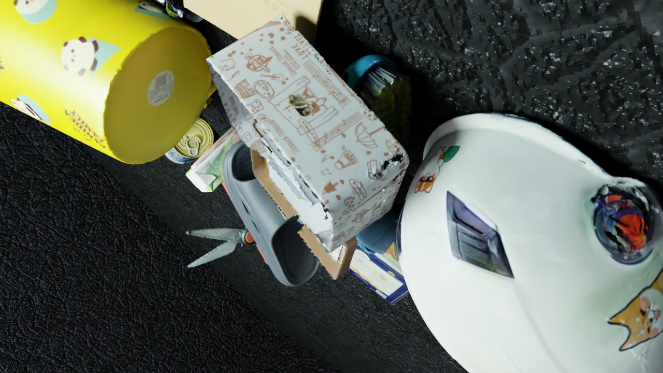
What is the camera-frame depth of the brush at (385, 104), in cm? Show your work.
Opposite edges: (343, 72), (407, 143)
Actual size across the line of sight ≈ 9.0 cm
Size in the image = √((407 − 343)² + (143 − 72)²) = 96 px
Focal length ≈ 480 px
Depth = focal length × actual size ÷ size in the image = 480 × 9.0 ÷ 96 = 45.0 cm
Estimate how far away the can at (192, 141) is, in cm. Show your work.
Opposite edges: (208, 123), (173, 162)
Actual size across the line of sight ≈ 9.7 cm
Size in the image = √((208 − 173)² + (162 − 123)²) = 52 px
Depth = focal length × actual size ÷ size in the image = 480 × 9.7 ÷ 52 = 89.5 cm
